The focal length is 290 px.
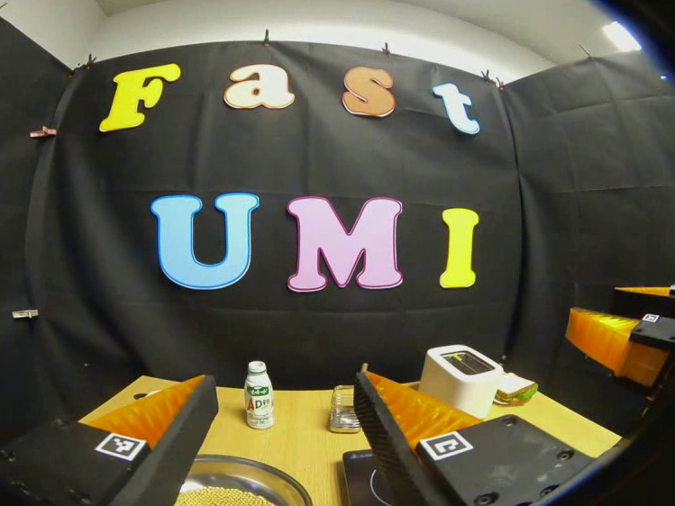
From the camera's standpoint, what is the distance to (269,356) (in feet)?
2.687

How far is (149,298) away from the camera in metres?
0.731

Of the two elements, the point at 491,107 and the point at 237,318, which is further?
the point at 491,107

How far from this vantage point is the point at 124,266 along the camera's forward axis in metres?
0.712

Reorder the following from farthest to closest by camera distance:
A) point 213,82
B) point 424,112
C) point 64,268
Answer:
point 424,112 > point 213,82 > point 64,268

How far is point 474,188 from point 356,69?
66.6 centimetres

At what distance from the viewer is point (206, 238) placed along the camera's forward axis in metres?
0.777

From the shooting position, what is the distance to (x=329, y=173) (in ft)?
2.804

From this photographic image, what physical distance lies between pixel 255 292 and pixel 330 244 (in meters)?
0.272

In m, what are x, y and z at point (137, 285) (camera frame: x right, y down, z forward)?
(-0.602, 0.120, 0.722)

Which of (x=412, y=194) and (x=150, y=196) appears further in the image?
(x=412, y=194)

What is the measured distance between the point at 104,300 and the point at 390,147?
1.104m

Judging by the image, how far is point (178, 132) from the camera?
760 mm

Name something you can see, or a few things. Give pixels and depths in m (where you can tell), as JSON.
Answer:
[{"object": "cooktop", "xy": [372, 492]}, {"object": "toaster", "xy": [461, 377], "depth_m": 0.496}, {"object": "small bottle", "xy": [259, 395], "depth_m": 0.527}, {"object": "table", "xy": [295, 447], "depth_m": 0.477}, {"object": "glass jar", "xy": [343, 409]}]

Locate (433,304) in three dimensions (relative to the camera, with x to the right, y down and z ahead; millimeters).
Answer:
(324, 192, 909)

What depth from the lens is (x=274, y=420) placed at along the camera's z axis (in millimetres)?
561

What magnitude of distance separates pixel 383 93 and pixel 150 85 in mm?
875

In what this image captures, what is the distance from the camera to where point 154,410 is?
0.270 ft
